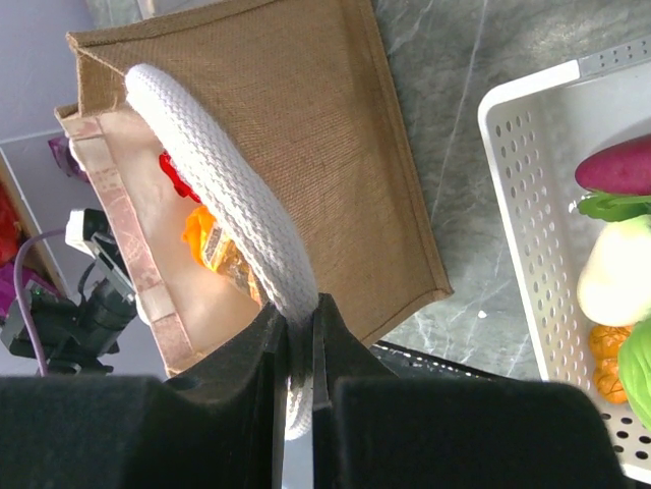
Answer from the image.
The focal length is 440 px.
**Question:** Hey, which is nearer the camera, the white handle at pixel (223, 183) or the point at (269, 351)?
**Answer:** That would be the point at (269, 351).

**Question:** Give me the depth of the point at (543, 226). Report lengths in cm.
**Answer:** The camera is 34.1 cm from the point at (543, 226).

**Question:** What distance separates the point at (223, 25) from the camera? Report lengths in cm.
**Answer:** Looks like 32.2 cm.

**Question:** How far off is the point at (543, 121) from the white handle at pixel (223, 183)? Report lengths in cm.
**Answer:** About 31.1 cm apart.

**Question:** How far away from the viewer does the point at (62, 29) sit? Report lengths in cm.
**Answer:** The depth is 77.3 cm.

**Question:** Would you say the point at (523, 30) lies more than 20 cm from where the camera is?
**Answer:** yes

